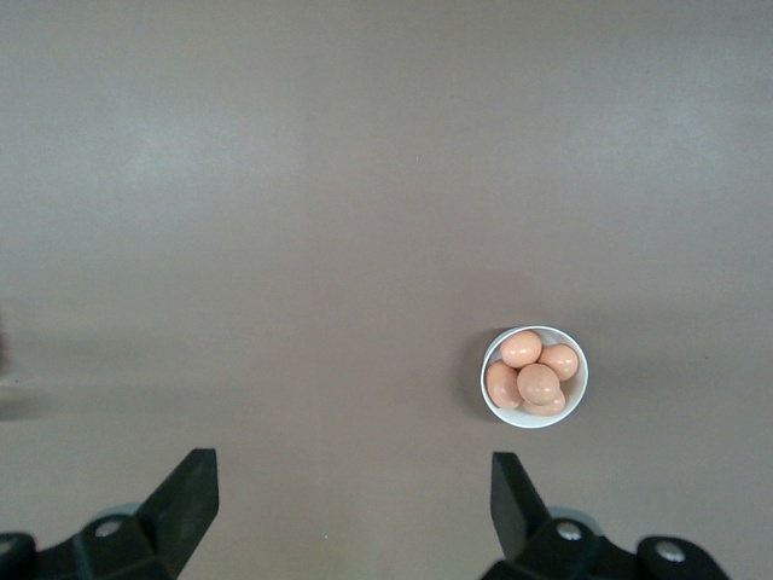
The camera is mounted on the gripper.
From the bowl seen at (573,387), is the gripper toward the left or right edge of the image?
left
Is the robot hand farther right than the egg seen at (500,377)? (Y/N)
N.
